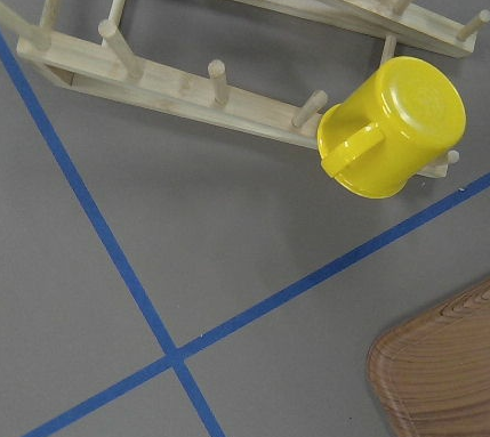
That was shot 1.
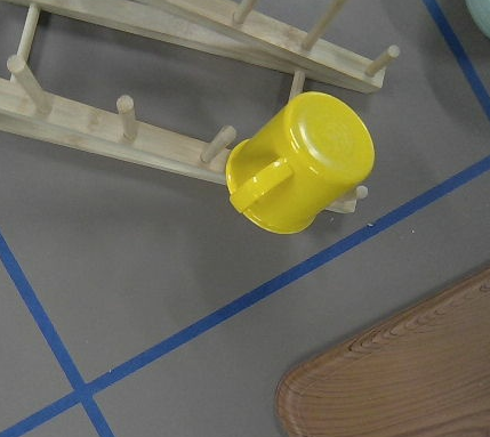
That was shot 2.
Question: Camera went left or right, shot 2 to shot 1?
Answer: left

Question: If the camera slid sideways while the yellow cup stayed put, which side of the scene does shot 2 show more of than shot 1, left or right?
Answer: right

